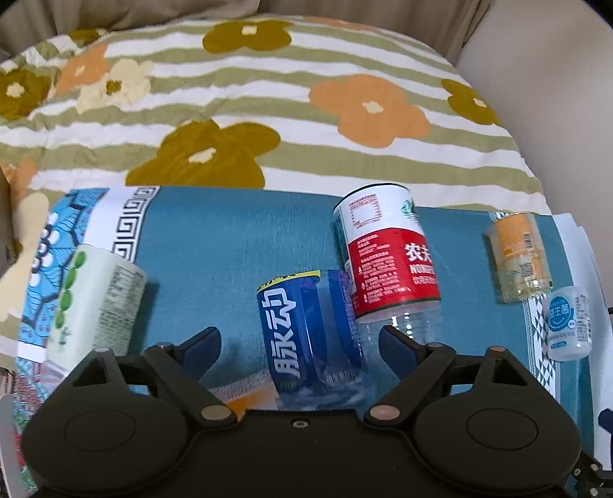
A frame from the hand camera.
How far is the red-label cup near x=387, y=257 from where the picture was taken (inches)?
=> ~6.9 in
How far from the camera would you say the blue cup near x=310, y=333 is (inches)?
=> ~5.9 in
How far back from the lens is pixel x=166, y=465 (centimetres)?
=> ~4.1 cm
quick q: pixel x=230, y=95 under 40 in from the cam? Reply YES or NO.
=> YES
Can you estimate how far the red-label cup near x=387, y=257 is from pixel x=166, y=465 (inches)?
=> ~6.4 in
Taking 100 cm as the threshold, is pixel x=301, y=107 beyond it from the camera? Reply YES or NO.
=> NO
